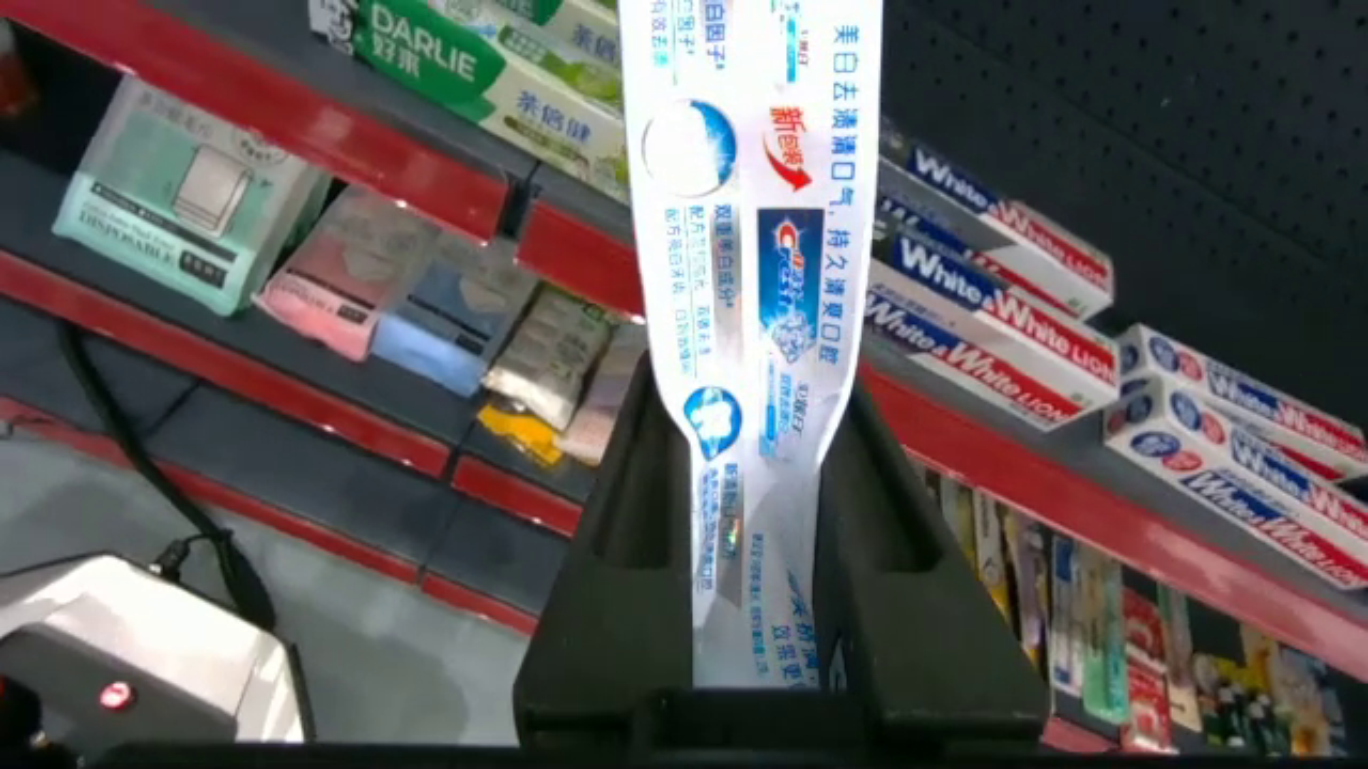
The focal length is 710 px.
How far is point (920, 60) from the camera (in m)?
0.554
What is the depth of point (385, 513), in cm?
105.6
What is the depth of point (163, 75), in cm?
38.2
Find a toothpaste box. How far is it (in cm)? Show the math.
Pixel: (1166, 430)
Opposite edges: (1225, 516), (1269, 445)
Span in the image = sqrt((1269 - 1225)^2 + (516 - 445)^2) = 84 px
True span: about 5.4 cm
Distance = focal length * true span / span in the image = 710 * 5.4 / 84 = 45.6 cm
